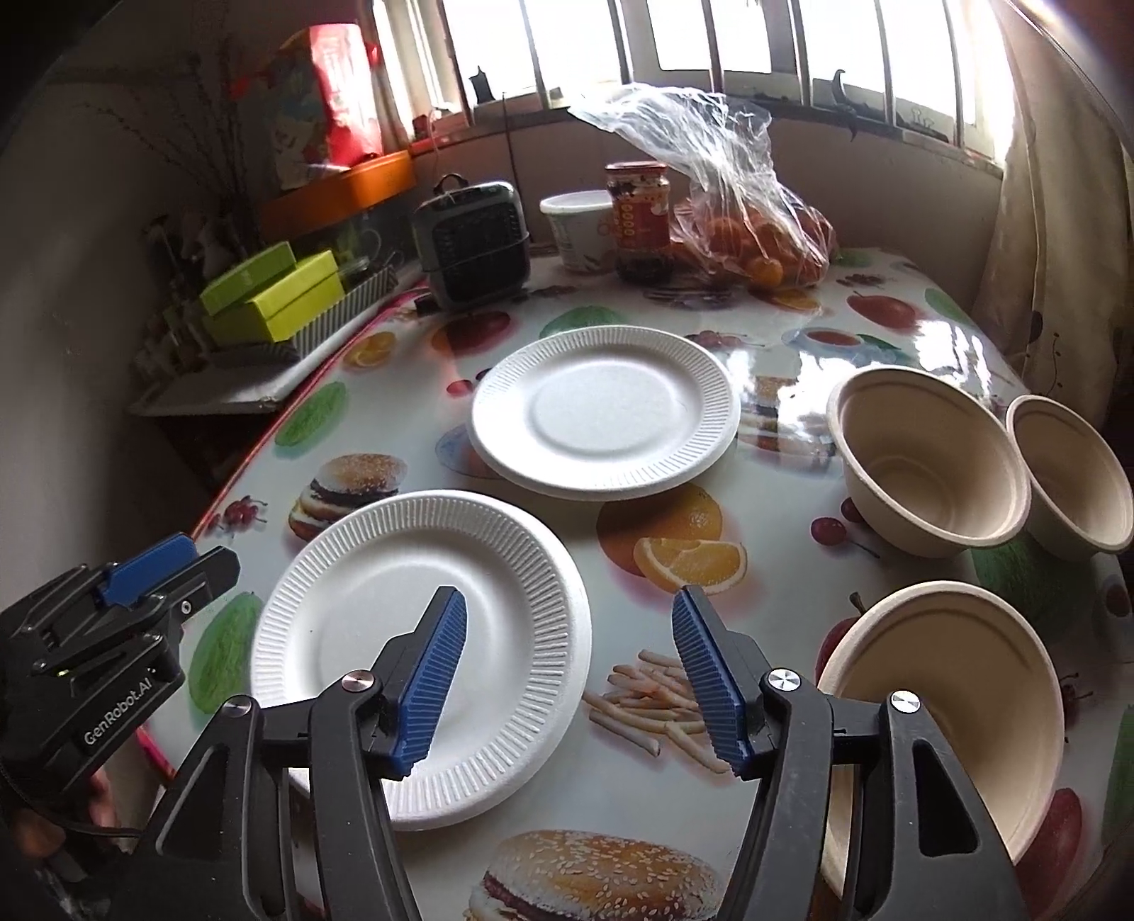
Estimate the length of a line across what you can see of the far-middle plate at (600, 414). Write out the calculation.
True span ≈ 16.9 cm
Edge pixels: (471, 413), (739, 413)
Apparent span = 739 − 471 = 268 px
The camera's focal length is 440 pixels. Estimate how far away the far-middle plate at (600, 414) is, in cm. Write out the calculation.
Distance = focal length × true span ÷ apparent span = 440 × 16.9 ÷ 268 = 27.7 cm
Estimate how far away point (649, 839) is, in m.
0.12
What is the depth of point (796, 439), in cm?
24.4
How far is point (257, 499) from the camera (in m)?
0.29
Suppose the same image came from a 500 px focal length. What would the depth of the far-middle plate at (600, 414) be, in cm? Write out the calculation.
Distance = focal length × true span ÷ apparent span = 500 × 16.9 ÷ 268 = 31.5 cm
